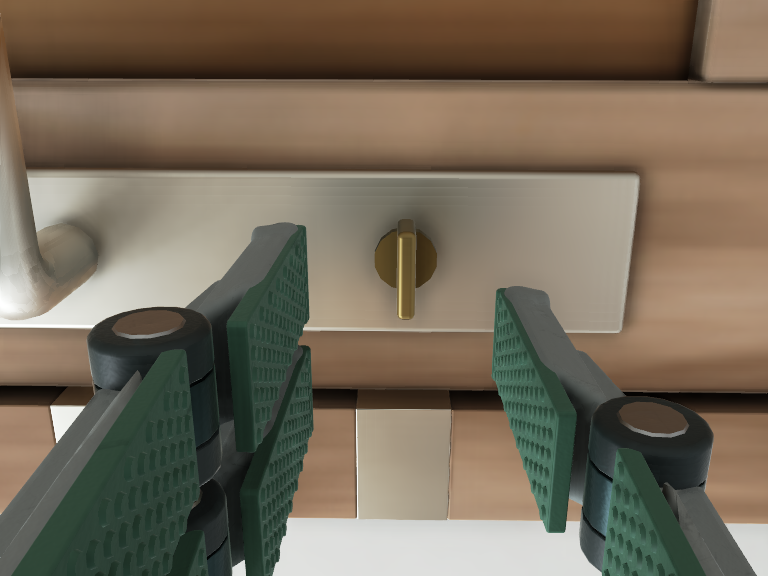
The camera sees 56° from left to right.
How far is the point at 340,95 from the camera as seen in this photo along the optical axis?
9.46 inches

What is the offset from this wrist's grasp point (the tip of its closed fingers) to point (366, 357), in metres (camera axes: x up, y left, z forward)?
(-0.006, 0.011, 0.097)

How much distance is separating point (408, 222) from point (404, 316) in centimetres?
3.1

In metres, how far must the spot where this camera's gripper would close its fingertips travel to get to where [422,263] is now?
0.08

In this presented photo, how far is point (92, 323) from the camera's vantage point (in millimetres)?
265

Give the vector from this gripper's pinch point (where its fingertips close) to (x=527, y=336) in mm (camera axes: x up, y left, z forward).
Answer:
(9, -28, -14)

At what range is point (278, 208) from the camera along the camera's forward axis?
0.25 m

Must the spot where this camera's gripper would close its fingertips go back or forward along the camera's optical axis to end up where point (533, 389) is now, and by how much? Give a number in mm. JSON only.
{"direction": "back", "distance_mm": 30}

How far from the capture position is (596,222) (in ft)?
0.82

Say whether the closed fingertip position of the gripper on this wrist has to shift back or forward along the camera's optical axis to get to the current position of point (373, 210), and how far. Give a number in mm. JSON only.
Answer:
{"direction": "forward", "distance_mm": 74}

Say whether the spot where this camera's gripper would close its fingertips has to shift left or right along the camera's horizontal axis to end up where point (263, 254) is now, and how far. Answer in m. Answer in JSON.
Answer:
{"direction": "left", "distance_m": 0.031}

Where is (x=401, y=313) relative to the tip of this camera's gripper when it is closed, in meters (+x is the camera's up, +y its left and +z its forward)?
(0.011, -0.001, 0.061)

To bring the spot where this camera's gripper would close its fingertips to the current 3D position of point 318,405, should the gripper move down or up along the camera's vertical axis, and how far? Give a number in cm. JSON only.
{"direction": "down", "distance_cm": 2.5}

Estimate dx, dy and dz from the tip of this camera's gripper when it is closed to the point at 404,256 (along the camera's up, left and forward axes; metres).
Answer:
(0.030, -0.002, 0.055)

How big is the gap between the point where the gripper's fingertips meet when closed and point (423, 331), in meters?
0.09

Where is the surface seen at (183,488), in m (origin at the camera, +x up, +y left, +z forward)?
(-0.031, 0.031, 0.111)

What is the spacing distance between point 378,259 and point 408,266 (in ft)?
0.07

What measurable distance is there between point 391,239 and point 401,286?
0.87 inches

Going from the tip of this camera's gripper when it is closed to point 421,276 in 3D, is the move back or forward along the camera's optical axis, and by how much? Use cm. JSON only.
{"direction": "forward", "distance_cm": 7.7}

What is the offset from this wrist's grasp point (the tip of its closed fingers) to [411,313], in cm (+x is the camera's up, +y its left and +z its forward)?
(1.1, -0.5, 6.1)
